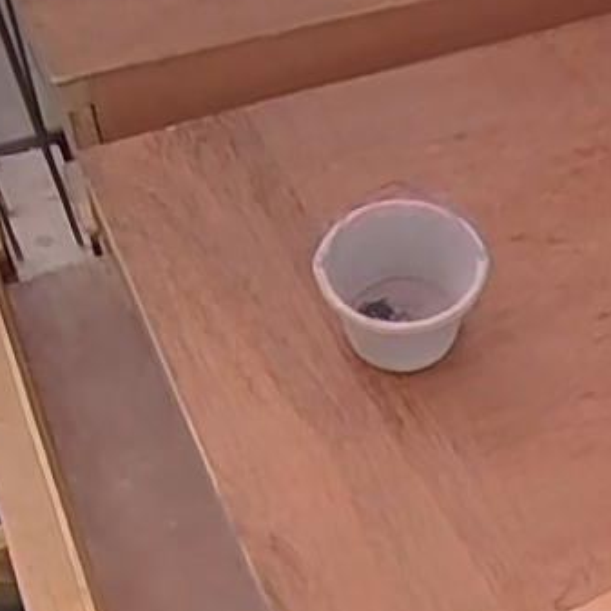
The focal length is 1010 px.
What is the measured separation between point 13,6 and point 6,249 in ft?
1.871

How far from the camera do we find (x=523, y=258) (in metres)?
1.716

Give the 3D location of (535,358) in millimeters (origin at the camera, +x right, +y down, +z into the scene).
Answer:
(361, 83, 1562)

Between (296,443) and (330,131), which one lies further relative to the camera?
(330,131)

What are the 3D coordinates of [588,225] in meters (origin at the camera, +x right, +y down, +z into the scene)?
(0.506, -0.143, 1.771)

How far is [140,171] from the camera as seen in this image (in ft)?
6.083

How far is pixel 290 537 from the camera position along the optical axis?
1.367 metres

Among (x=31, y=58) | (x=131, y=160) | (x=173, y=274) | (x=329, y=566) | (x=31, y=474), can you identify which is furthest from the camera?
(x=31, y=58)

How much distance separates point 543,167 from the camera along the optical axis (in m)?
1.845

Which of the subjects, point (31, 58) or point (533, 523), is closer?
point (533, 523)

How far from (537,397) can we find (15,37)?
1350 mm

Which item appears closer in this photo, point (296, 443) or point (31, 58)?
point (296, 443)

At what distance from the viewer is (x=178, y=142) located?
6.288 feet

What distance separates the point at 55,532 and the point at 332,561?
37.8 centimetres

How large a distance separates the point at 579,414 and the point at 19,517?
0.818 meters

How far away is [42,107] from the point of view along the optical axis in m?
2.302

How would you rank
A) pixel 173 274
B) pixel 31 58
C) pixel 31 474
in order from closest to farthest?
pixel 31 474
pixel 173 274
pixel 31 58

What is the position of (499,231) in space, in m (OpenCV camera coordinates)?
(0.341, -0.131, 1.755)

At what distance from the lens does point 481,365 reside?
1.559 m

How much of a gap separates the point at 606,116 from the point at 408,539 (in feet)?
3.331

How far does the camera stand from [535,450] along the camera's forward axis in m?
1.443

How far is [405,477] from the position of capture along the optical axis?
1.421m

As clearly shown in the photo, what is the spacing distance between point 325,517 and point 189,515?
1.017ft
